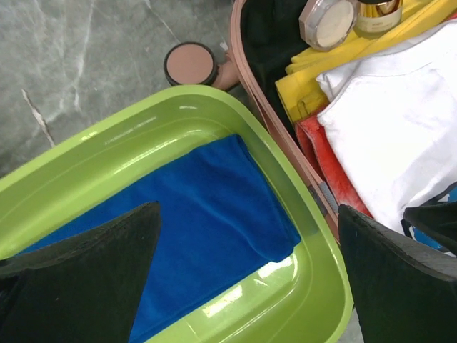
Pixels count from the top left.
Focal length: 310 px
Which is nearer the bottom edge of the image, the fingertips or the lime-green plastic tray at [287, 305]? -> The lime-green plastic tray at [287, 305]
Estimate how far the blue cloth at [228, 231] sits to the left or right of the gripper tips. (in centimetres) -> Left 2.8 centimetres
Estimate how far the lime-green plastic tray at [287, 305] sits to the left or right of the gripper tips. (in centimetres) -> Right 3.6 centimetres
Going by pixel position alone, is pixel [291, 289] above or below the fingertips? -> Below
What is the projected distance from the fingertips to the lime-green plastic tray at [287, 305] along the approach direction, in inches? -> About 0.9 inches
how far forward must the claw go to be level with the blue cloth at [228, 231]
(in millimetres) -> About 78 millimetres
